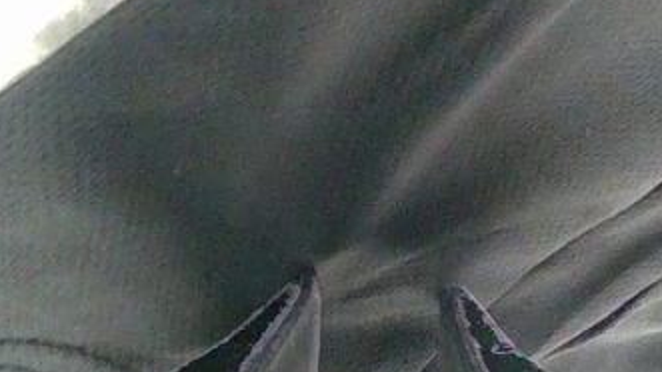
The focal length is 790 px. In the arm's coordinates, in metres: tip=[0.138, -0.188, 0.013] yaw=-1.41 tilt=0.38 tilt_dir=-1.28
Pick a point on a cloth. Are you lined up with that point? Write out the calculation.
Cloth: pixel (571, 23)
Going straight down, the gripper lands at: (369, 286)
Offset right in the image ≈ 0.036 m
Offset up in the image ≈ 0.050 m
Image right, in the arm's axes = (cos(yaw), sin(yaw)) = (cos(-1.41), sin(-1.41)) = (0.160, -0.987)
Image up, in the arm's axes = (-sin(yaw), cos(yaw)) = (0.987, 0.160)
Move = offset right × image right + offset up × image up = 0.036 × (0.160, -0.987) + 0.050 × (0.987, 0.160) = (0.055, -0.028) m
Target = tip + move = (0.138, -0.188) + (0.055, -0.028) = (0.193, -0.216) m
Length of the move = √(0.055² + (-0.028)²) = 0.062 m
Lined up (within 0.02 m)? 0.062 ≥ 0.02, so no
